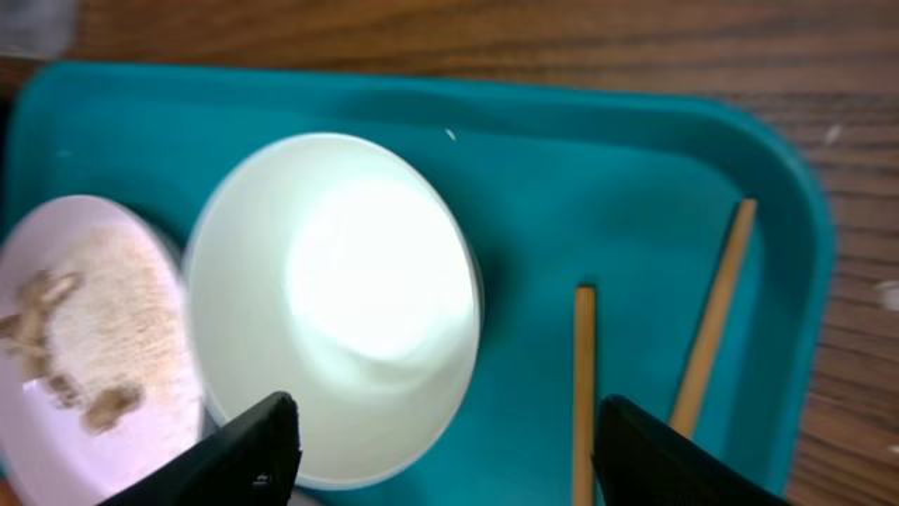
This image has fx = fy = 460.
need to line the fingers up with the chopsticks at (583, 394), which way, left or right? Right.
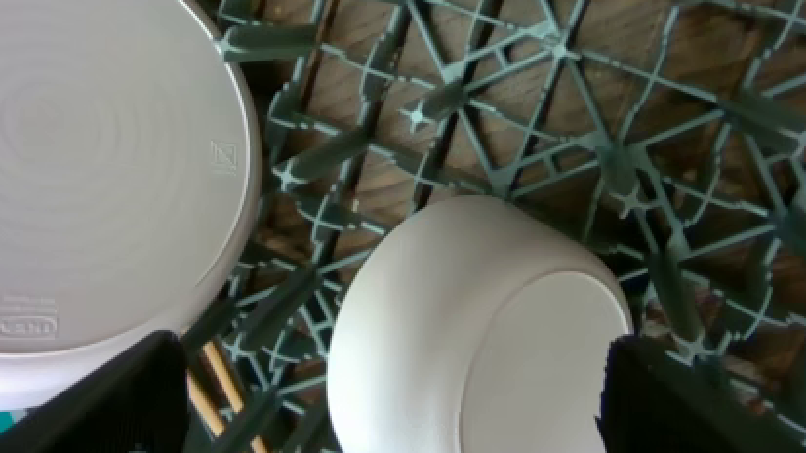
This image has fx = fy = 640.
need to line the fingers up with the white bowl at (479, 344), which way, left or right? Right.
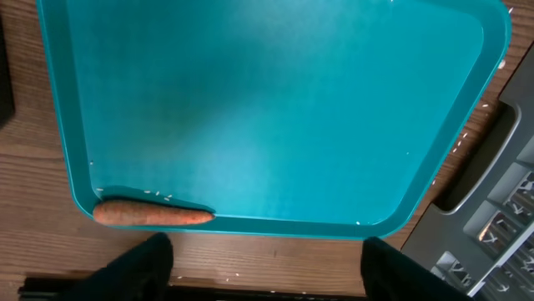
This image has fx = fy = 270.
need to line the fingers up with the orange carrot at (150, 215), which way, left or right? Left.
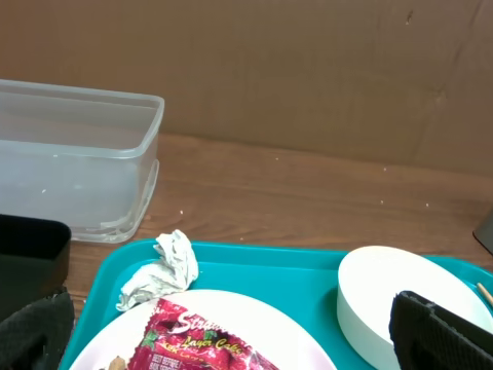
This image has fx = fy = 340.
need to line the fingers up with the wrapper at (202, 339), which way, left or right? Left.
